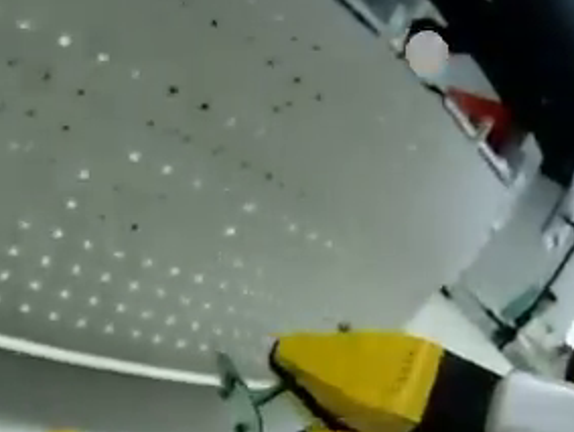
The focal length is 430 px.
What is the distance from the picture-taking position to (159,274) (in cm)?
33.9

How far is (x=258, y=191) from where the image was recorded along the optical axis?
0.341m

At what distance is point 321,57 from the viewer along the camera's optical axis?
0.997ft

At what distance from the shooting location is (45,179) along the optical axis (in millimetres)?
254

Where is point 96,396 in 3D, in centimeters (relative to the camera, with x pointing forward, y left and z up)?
(32.8, 16.2, -16.0)

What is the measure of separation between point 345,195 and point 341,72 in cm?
11.5

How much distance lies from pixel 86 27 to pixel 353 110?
0.213 metres

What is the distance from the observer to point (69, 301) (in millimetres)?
310

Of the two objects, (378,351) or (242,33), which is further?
(242,33)

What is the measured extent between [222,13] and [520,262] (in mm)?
5241

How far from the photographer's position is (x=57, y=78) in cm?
22.6

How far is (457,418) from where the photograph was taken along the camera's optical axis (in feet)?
0.311

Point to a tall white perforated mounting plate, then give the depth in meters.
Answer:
(61, 122), 0.241 meters

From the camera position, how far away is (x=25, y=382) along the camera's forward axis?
11.27 inches

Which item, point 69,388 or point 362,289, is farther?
point 362,289

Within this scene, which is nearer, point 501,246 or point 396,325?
point 396,325

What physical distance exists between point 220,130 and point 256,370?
0.965 ft

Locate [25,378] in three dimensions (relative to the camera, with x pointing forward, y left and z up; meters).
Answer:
(0.290, 0.210, -0.136)
